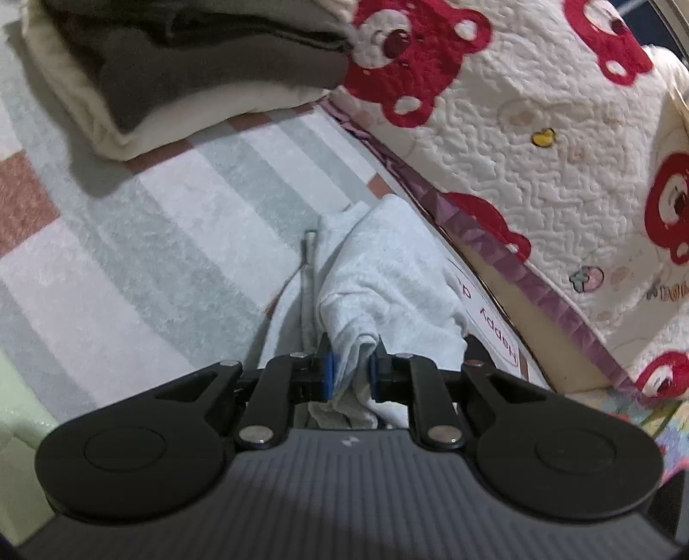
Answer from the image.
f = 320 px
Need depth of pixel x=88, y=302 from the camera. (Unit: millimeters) Approx. 128 millimeters
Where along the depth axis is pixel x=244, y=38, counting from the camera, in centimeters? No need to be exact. Approx. 18 centimeters
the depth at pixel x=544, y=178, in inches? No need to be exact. Approx. 17 inches
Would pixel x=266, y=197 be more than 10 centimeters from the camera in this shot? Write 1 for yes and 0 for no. 1
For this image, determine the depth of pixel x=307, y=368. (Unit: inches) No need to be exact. Approx. 4 inches
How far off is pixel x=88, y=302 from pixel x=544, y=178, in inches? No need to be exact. Approx. 23 inches
